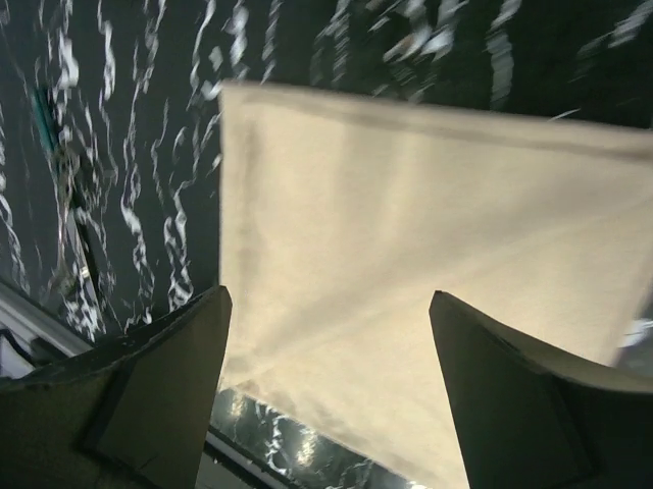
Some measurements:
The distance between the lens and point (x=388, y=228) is 24.0cm.
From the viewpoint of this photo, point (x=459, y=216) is 21.8cm away.
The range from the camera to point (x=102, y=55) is 31.2cm.
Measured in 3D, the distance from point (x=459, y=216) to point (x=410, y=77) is 7.9cm.
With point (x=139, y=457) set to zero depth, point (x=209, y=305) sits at 4.5cm.
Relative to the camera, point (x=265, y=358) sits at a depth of 32.3cm.
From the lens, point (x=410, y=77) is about 21.1cm away.
